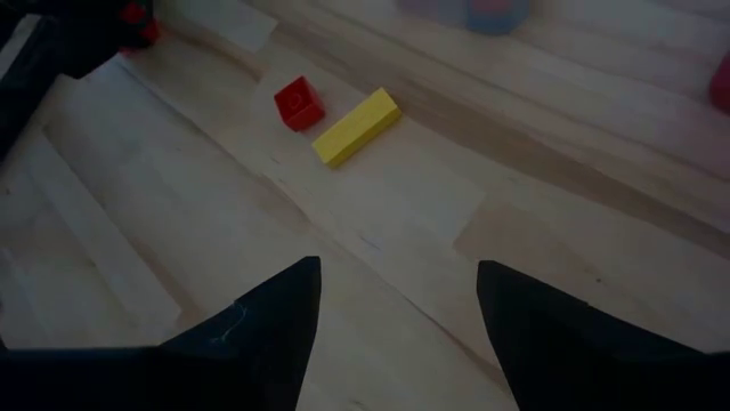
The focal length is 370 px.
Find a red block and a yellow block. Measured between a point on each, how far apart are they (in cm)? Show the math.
Red block: pixel (300, 106), depth: about 30.9 cm
Yellow block: pixel (376, 113), depth: about 28.7 cm
Gap across the image: about 6.4 cm
Depth gap = 30.9 - 28.7 = 2.2 cm
Straight-line distance = sqrt(gap across the image^2 + depth gap^2) = sqrt(6.4^2 + 2.2^2) = 6.8 cm
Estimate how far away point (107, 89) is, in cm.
45.6
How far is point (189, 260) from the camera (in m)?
0.344
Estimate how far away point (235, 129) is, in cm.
35.9
